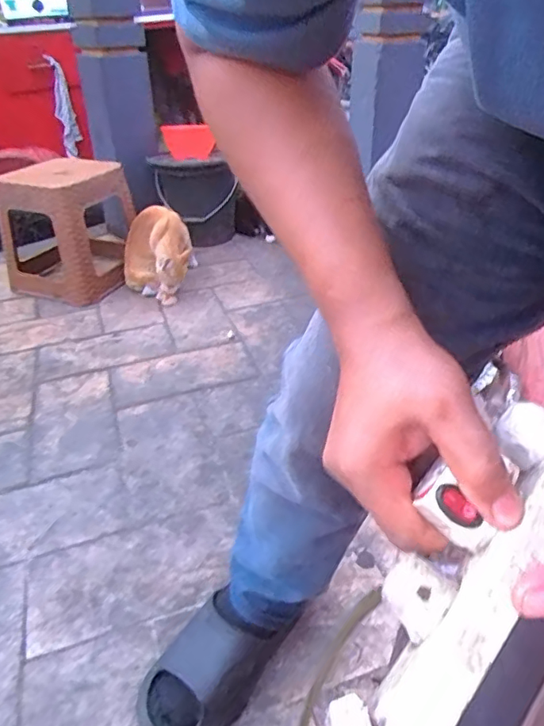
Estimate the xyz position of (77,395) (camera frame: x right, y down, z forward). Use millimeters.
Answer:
(-470, 77, 1326)

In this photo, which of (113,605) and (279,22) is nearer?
(279,22)

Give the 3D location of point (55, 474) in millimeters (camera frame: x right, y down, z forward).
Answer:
(-429, 219, 1103)

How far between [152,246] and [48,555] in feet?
3.370

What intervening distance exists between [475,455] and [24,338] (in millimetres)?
1562

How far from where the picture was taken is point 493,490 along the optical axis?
25.2 cm

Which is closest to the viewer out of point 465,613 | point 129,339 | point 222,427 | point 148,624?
point 465,613

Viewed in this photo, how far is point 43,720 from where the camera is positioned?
723 mm

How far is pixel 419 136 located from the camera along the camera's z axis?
16.19 inches

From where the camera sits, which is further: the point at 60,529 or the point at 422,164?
the point at 60,529

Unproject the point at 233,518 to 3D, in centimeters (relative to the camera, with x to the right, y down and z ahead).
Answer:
(-6.8, 27.3, 98.9)

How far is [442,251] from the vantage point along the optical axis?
0.387 m

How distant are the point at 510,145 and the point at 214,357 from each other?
3.714 feet

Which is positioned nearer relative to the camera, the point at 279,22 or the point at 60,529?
the point at 279,22

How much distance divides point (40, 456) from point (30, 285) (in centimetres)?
89.0

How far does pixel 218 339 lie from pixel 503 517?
1.311 m

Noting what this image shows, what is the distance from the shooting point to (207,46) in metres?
0.336

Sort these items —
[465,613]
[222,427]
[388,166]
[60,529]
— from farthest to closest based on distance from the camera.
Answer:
[222,427], [60,529], [388,166], [465,613]

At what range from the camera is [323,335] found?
427 mm

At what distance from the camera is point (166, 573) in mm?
903

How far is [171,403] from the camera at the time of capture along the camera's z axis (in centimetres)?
128.1

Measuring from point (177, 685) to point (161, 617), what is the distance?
132 mm

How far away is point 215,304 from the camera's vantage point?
172.5 centimetres
